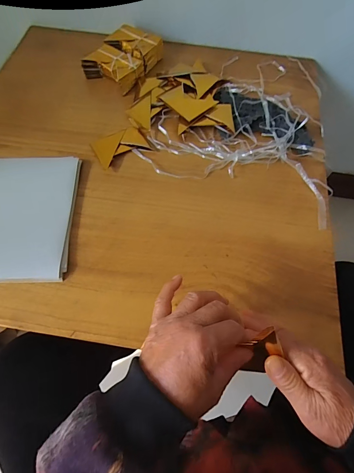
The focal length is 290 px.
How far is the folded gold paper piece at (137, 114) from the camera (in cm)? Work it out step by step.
Edge pixels: (147, 95), (146, 130)
Real size ≈ 6.7 cm
Size in pixels = √((147 - 146)² + (130 - 95)²) = 35 px
Depth = focal length × real size / size in pixels = 290 × 6.7 / 35 = 55.5 cm
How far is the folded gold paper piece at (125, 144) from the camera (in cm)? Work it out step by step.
Edge pixels: (96, 156), (144, 136)
Real size ≈ 9.3 cm
Size in pixels = √((144 - 96)² + (156 - 136)²) = 52 px
Depth = focal length × real size / size in pixels = 290 × 9.3 / 52 = 51.9 cm
